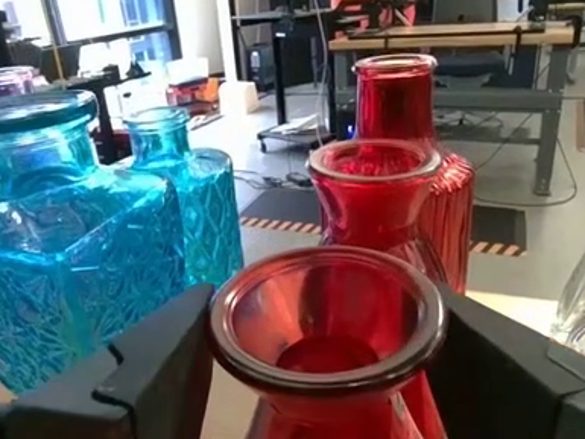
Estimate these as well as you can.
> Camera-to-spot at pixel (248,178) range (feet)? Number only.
10.6
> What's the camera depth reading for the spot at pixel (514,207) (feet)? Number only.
8.5
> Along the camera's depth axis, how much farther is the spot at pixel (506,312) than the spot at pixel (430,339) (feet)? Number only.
0.5
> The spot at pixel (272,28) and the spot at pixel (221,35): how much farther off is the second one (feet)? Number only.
5.4
